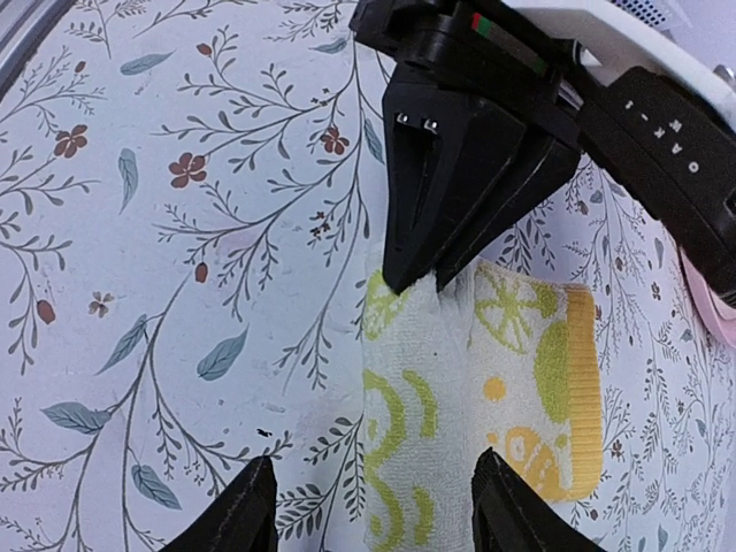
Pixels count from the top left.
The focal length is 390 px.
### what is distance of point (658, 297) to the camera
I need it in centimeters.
27.2 centimeters.

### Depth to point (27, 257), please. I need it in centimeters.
12.1 centimeters.

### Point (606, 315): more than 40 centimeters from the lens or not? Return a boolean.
False

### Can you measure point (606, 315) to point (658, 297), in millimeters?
91 millimeters.

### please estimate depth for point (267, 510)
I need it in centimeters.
8.4 centimeters.

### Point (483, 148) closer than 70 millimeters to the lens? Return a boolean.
False

